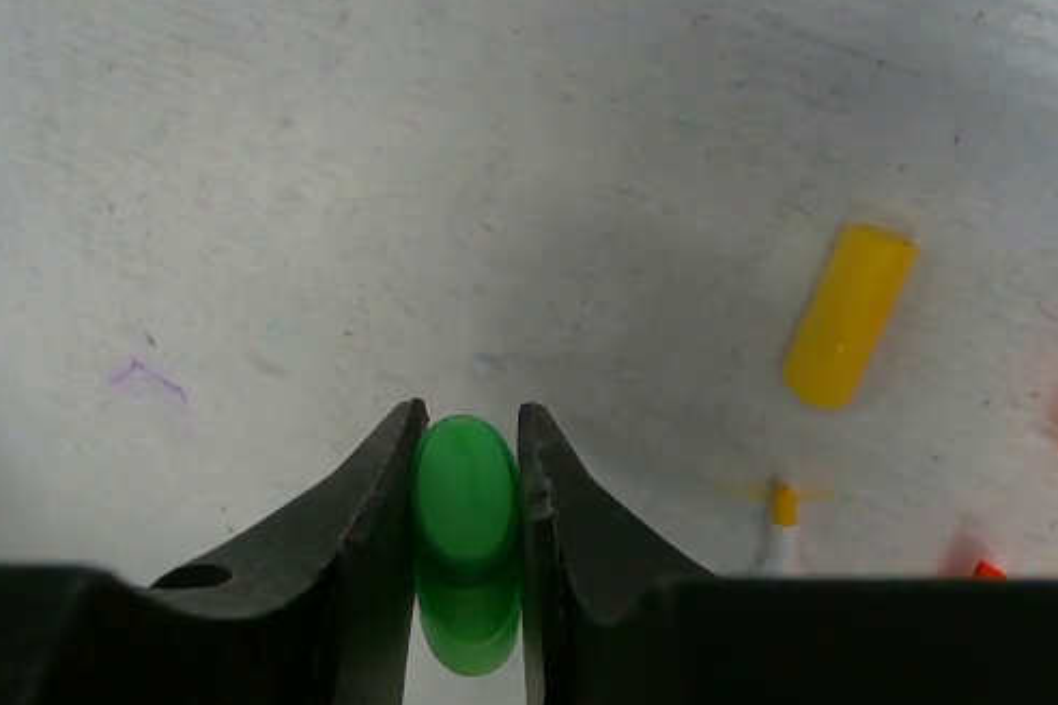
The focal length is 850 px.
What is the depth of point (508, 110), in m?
0.161
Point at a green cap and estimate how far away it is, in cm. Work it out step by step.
Position in the image: (465, 495)
Edge pixels: (465, 415), (465, 675)
Apparent size = 675 - 415 = 260 px
Actual size ≈ 4.0 cm
Depth = focal length × actual size / apparent size = 850 × 4.0 / 260 = 13.1 cm
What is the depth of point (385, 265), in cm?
18.2
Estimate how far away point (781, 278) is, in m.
0.151
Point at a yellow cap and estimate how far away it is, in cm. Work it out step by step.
Position in the image: (848, 314)
Edge pixels: (806, 403), (885, 229)
Apparent size = √((885 - 806)² + (403 - 229)²) = 191 px
Actual size ≈ 3.4 cm
Depth = focal length × actual size / apparent size = 850 × 3.4 / 191 = 15.1 cm
